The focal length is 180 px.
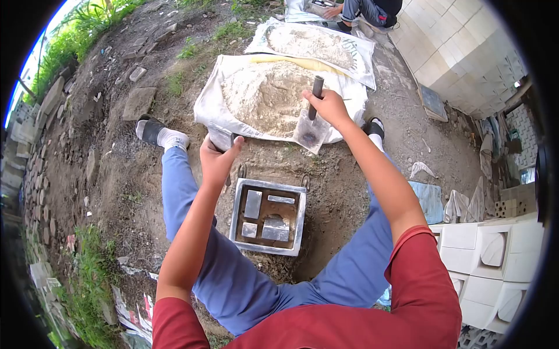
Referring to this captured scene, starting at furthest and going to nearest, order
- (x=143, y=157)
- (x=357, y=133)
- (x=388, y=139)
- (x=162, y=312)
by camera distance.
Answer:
(x=388, y=139) → (x=143, y=157) → (x=357, y=133) → (x=162, y=312)

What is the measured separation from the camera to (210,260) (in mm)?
370

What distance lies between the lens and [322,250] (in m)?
0.714

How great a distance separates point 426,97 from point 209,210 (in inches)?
59.43

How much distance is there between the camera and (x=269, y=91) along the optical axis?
755 mm

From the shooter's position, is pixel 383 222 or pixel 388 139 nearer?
pixel 383 222

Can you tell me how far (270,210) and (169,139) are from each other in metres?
0.494

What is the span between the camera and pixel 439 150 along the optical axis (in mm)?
859

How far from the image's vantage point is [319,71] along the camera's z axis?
85.9 centimetres

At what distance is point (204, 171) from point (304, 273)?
0.596m

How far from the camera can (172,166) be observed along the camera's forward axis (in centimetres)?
52.6

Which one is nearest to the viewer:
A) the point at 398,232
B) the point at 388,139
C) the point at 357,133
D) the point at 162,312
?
the point at 162,312

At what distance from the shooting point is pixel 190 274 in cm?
29.6

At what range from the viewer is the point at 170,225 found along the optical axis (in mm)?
368

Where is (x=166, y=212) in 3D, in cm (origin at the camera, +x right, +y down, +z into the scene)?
(-28.6, 8.4, 40.1)

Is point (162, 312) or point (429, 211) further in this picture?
point (429, 211)

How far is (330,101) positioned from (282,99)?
0.452 meters

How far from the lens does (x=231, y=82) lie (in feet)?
2.549

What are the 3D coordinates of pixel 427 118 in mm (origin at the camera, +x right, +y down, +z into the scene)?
(1100, -451, 897)

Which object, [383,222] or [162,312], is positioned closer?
[162,312]

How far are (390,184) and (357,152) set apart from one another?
4.05 inches

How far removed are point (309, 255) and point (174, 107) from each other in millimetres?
969

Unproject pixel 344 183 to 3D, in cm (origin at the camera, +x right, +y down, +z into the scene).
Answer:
(31.4, 1.2, 78.2)
